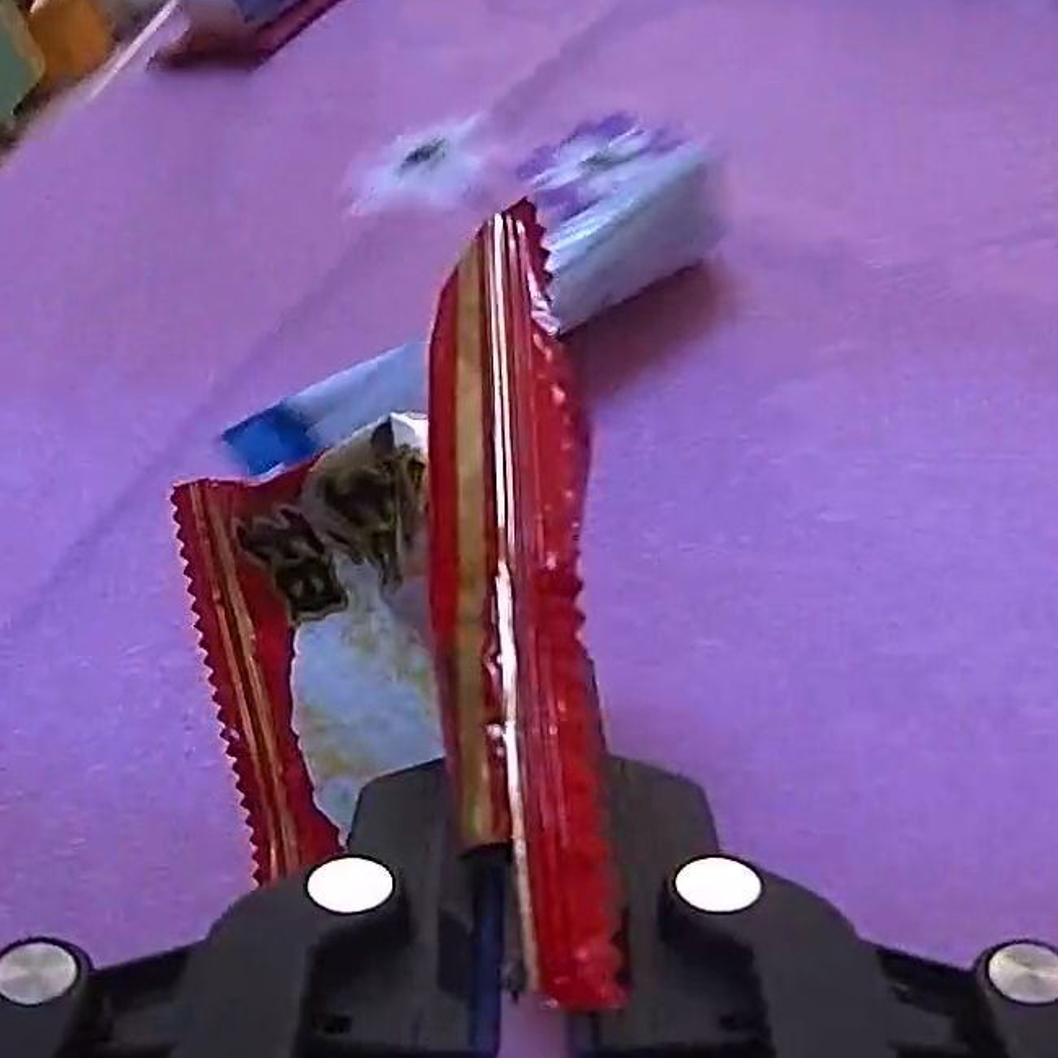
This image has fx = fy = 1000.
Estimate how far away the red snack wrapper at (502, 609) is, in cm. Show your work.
True size ≈ 1.4 cm
Edges: (432, 614), (578, 605)
Size in the image = √((578 - 432)² + (614 - 605)²) = 146 px
Depth = focal length × true size / size in the image = 1000 × 1.4 / 146 = 9.6 cm
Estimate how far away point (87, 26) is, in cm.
219.8
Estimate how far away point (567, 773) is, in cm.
8.2
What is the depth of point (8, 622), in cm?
21.6
